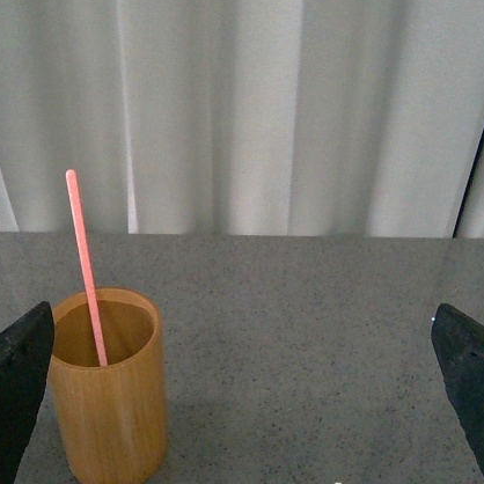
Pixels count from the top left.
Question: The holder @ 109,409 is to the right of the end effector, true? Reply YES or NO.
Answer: NO

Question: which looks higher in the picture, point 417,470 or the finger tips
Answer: the finger tips

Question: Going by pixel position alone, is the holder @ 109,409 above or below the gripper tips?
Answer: below

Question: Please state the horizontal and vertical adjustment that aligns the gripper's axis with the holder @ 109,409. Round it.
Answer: left 6 cm / down 19 cm

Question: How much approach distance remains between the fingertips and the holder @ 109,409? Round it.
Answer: 11 cm

